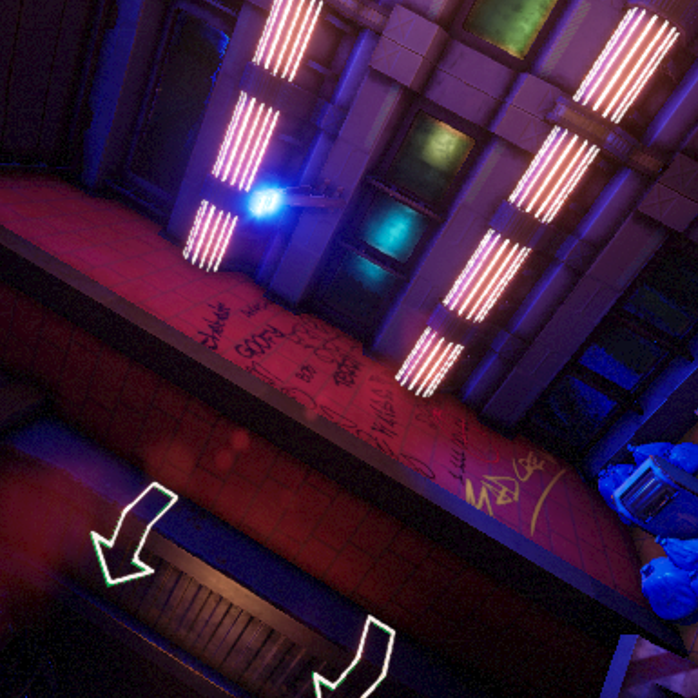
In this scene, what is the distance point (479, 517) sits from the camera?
25.4ft

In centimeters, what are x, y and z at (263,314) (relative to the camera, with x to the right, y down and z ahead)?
(-159, -57, 1059)

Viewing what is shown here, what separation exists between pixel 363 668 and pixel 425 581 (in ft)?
4.85

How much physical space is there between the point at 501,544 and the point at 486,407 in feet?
13.2

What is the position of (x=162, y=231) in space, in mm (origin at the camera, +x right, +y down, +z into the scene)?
(-3771, -2295, 11602)

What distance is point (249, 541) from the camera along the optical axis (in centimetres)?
843

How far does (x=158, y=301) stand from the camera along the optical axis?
29.4 ft

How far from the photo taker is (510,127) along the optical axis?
9782 millimetres

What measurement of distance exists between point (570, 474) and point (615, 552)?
6.78ft

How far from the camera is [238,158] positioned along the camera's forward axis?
1033 cm

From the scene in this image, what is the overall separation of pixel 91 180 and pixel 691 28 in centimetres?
1002

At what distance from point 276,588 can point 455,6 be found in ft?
30.3

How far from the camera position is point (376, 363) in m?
11.2

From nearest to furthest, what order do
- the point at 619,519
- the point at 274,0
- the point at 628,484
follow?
the point at 628,484
the point at 274,0
the point at 619,519

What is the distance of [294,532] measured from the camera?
832 centimetres

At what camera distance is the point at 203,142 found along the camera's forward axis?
10.9m

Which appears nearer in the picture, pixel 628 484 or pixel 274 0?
pixel 628 484

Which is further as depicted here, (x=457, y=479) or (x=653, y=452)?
(x=653, y=452)

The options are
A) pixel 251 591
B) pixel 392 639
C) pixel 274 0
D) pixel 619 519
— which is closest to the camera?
pixel 251 591

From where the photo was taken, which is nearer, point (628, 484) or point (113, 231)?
point (628, 484)

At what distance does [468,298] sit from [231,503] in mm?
5160

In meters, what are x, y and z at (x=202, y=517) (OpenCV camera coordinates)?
(-2.25, 2.58, 8.37)

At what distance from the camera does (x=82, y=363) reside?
27.1 ft
